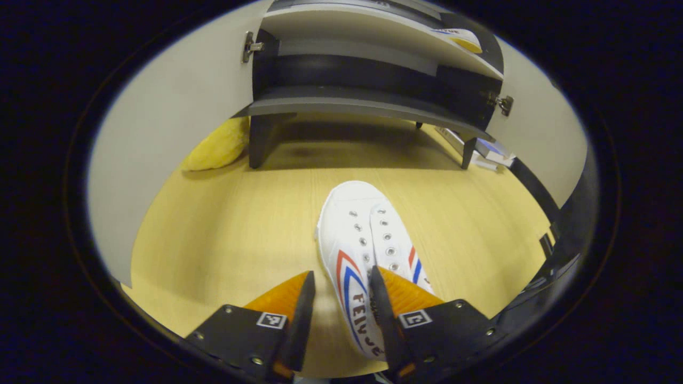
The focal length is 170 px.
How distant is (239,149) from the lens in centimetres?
26.5

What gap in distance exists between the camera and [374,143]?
374 millimetres

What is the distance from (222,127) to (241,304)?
0.282 meters

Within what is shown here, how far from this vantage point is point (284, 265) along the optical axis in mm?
166

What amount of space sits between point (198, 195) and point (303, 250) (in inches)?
8.48

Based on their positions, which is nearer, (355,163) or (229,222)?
(229,222)

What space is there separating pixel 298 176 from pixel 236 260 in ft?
0.560

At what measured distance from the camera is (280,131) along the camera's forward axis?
0.375 meters

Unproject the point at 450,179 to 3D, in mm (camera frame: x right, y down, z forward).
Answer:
(232, -36, 312)

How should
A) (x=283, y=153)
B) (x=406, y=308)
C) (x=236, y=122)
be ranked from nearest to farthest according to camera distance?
(x=406, y=308) → (x=236, y=122) → (x=283, y=153)

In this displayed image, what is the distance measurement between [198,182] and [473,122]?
62.4 centimetres

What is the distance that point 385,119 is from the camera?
517mm

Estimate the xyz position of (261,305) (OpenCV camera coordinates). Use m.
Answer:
(-0.051, 0.080, 0.077)

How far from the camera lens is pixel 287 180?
259mm

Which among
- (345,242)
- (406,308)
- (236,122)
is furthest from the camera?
(236,122)

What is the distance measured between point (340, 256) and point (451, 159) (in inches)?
16.40

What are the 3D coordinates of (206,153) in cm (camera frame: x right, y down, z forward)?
(-23.3, -7.9, 22.0)

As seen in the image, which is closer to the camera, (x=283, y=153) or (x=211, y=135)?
(x=211, y=135)

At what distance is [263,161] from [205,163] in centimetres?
11.9

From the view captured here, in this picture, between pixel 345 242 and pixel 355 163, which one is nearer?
pixel 345 242

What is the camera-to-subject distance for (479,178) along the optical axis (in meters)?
0.343

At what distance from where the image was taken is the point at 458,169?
1.151ft

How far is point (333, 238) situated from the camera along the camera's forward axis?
0.160 metres
